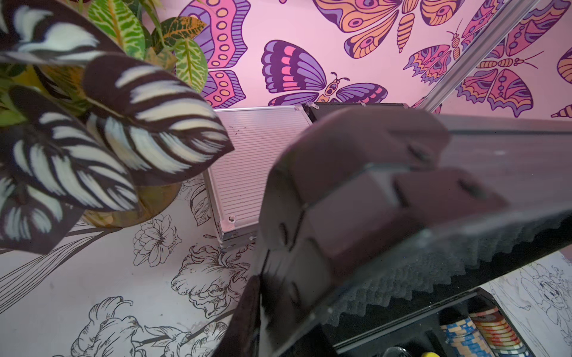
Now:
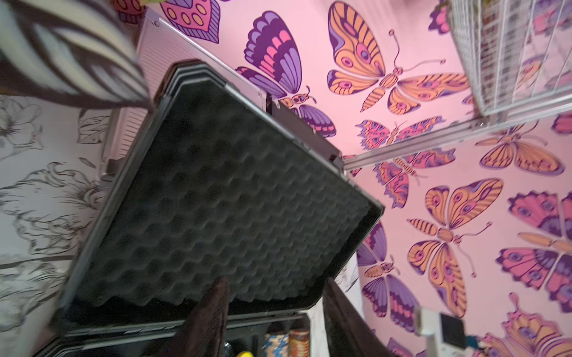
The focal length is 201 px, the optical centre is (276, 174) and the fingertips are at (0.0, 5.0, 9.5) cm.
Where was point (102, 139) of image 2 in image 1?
[210, 214]
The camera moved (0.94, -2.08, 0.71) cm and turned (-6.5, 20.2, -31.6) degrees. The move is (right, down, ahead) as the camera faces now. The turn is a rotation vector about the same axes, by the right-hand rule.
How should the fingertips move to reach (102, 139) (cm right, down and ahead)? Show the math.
In image 1: (210, 214)
Lens distortion: small, but non-square pixels can throw off triangulation
Depth by eye: about 23.5 cm
Right of the camera: about -20.4 cm
Down from the camera: about -3.9 cm
From the fingertips = (right, down, depth) - fingertips = (-20.4, -3.9, 23.5) - (0.0, 5.0, 9.5) = (-20.4, -8.9, 14.0) cm
Between the fingers? no
